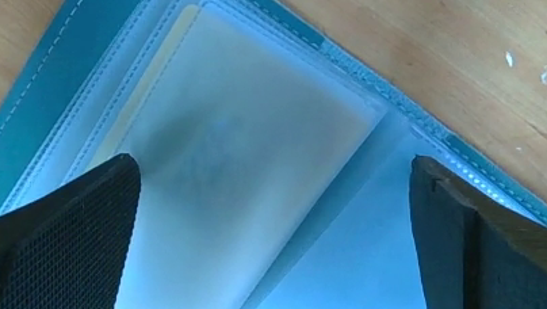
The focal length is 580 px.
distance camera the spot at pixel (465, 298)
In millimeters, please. Roughly 101 mm.
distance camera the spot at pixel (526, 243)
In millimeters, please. Roughly 89 mm.
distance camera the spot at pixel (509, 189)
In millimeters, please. Roughly 162 mm.
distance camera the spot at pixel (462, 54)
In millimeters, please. Roughly 152 mm.
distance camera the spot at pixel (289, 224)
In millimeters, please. Roughly 157 mm.
